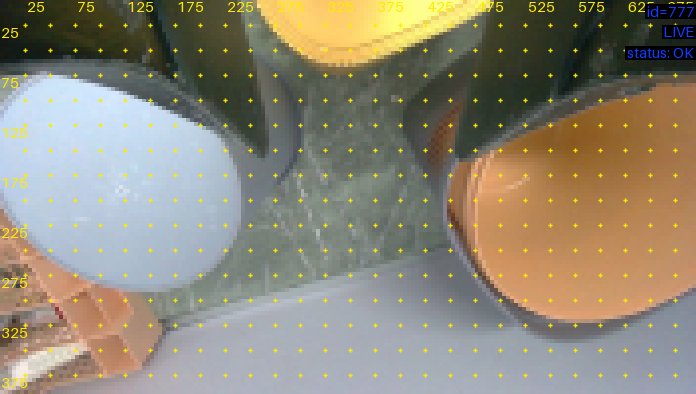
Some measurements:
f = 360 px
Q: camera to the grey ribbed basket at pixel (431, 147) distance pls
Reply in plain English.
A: Looks like 33.2 cm.
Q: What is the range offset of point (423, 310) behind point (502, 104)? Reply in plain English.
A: by 43.2 cm
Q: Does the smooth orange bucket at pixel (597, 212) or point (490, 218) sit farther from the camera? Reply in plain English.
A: That would be point (490, 218).
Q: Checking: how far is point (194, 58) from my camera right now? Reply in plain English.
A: Approximately 8.0 cm.
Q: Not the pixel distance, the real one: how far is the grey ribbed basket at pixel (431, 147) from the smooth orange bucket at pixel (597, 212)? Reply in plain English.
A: About 22.7 cm, straight-line.
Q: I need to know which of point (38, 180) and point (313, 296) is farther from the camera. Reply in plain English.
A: That would be point (313, 296).
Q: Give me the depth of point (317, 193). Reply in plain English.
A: Its depth is about 57.7 cm.
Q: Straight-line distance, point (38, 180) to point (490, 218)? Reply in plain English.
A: 47.4 cm or so.
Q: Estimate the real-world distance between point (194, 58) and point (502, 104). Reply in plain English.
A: ~8.5 cm
